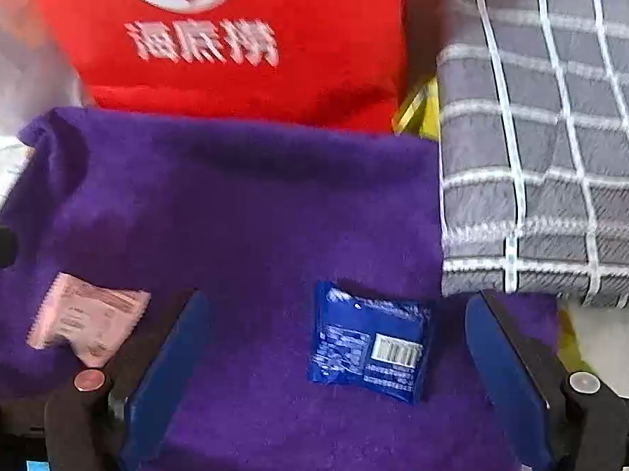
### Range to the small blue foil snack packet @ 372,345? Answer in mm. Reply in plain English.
In camera coordinates, the small blue foil snack packet @ 372,345 has a depth of 194mm.

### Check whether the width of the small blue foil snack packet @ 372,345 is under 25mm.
No.

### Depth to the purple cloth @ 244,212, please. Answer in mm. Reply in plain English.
The photo places the purple cloth @ 244,212 at a depth of 258mm.

